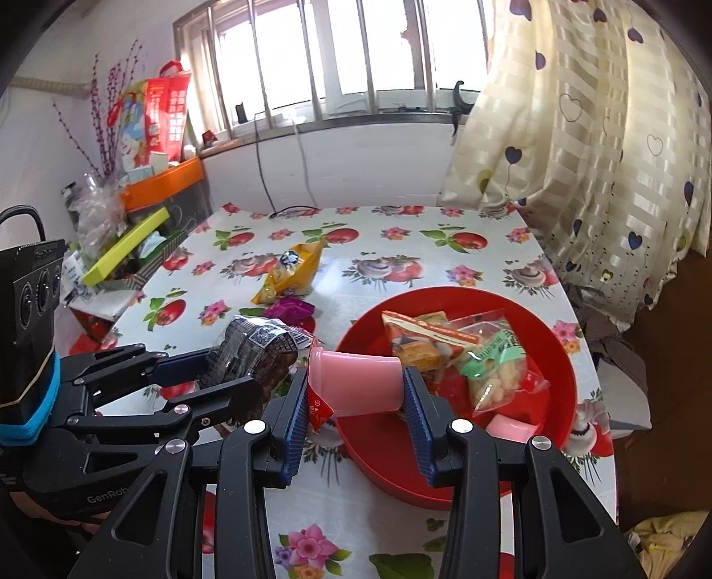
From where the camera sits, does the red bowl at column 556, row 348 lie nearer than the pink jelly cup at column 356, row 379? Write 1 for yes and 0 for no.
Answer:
0
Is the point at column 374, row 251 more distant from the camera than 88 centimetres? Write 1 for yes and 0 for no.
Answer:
0
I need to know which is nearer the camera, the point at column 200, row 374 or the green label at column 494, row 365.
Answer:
the point at column 200, row 374
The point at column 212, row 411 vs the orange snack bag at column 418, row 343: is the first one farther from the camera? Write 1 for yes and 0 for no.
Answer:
0
